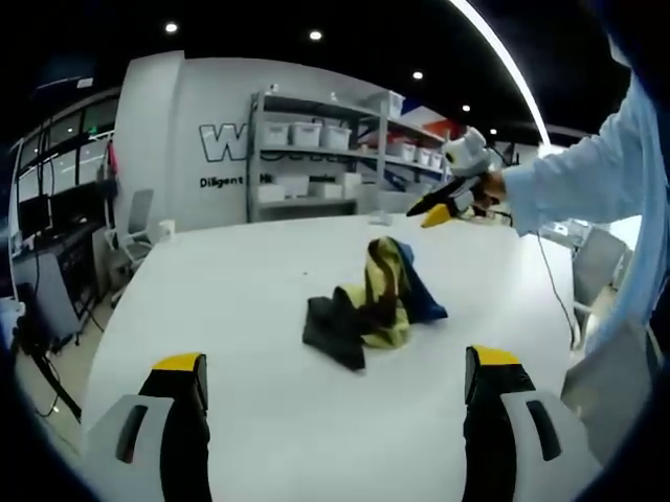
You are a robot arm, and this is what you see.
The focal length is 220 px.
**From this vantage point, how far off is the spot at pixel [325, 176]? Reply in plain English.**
The image puts the spot at pixel [325, 176] at a depth of 292.9 centimetres.

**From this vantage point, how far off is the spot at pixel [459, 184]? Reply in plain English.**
The image puts the spot at pixel [459, 184] at a depth of 34.6 centimetres.

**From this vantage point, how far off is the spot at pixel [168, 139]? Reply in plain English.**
The image puts the spot at pixel [168, 139] at a depth of 163.0 centimetres.

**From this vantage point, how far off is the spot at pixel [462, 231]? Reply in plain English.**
The image puts the spot at pixel [462, 231] at a depth of 112.1 centimetres.

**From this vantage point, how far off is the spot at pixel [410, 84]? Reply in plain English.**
The image puts the spot at pixel [410, 84] at a depth of 301.4 centimetres.

